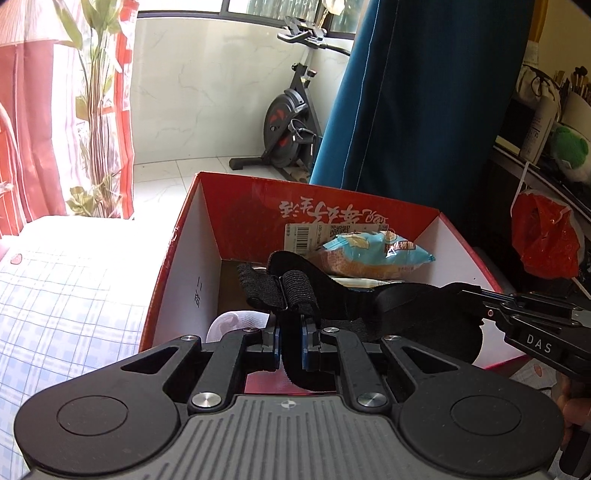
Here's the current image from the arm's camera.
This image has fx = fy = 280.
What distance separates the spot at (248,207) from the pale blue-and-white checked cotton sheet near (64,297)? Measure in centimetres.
25.4 cm
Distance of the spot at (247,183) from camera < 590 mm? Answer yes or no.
yes
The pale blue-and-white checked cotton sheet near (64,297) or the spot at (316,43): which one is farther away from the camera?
the spot at (316,43)
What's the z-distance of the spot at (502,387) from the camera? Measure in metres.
0.052 m
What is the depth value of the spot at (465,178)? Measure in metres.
0.426 m
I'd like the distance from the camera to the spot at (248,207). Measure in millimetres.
303 mm
